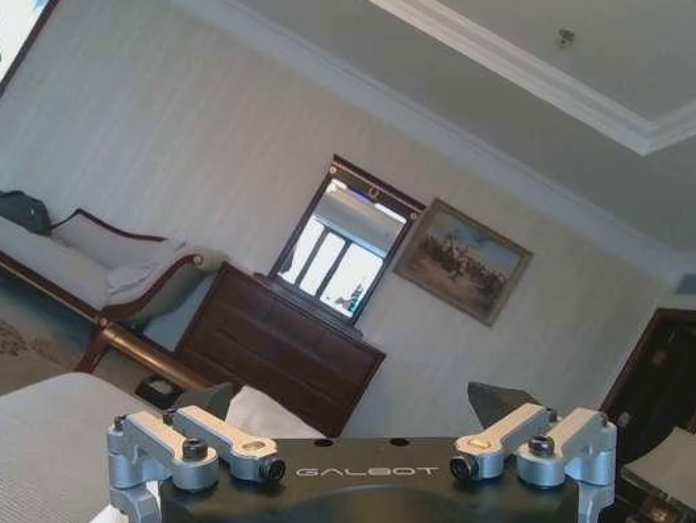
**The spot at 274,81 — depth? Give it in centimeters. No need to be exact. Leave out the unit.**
375

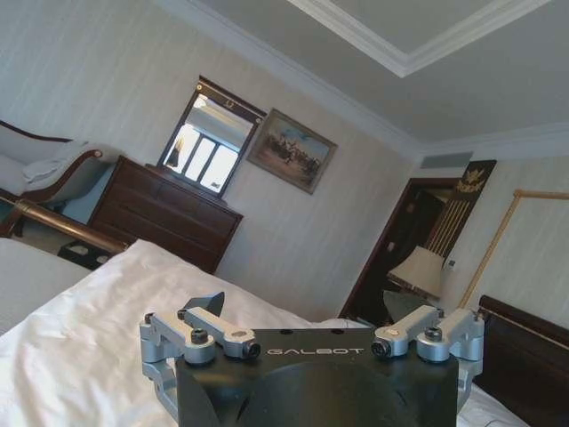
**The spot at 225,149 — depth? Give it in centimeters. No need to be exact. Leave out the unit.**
356

